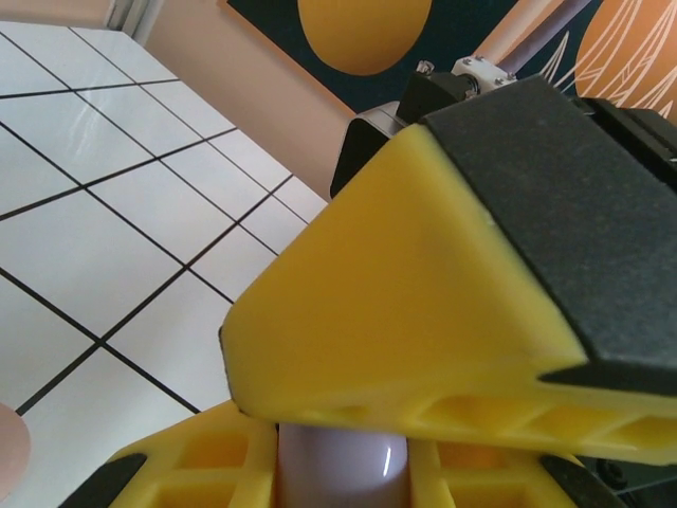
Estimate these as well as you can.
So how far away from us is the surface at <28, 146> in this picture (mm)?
316

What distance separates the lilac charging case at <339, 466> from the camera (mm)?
63

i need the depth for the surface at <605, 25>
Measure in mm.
503

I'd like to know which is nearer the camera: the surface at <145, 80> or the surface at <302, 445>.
surface at <302, 445>

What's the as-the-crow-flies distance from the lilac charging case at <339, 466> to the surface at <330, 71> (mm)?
601

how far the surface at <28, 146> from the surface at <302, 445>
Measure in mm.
359

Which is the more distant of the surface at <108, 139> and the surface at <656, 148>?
surface at <108, 139>

